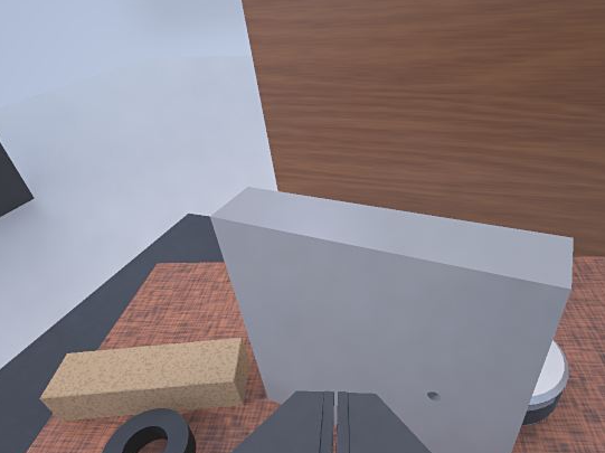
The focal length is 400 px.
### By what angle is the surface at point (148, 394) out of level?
88°

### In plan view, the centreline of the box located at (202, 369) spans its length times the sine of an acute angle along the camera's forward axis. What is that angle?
1°

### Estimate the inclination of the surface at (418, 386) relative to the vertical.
0°

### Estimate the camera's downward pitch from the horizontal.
32°

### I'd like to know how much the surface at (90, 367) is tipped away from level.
0°

